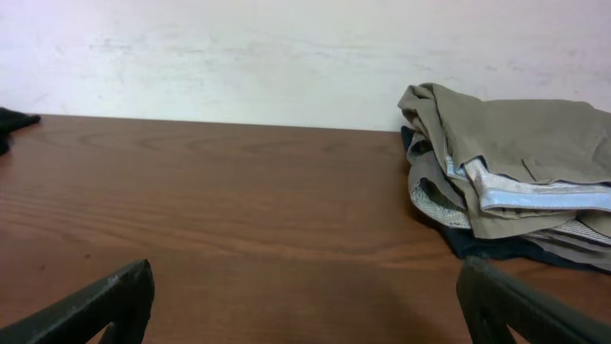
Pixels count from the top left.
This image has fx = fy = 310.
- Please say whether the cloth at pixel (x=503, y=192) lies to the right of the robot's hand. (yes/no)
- yes
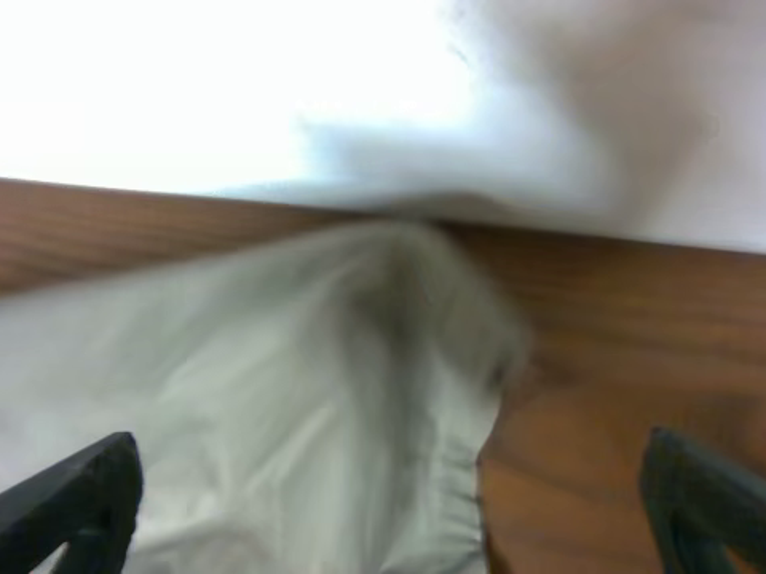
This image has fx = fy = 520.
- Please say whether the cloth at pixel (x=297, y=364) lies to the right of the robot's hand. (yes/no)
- no
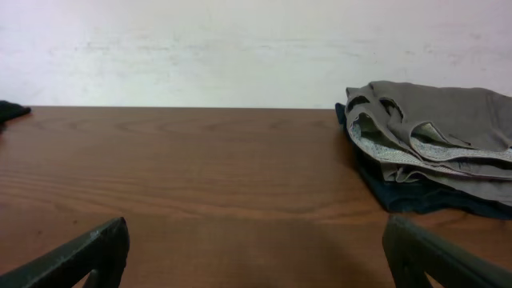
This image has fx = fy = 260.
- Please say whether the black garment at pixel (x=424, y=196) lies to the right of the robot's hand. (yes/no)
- yes
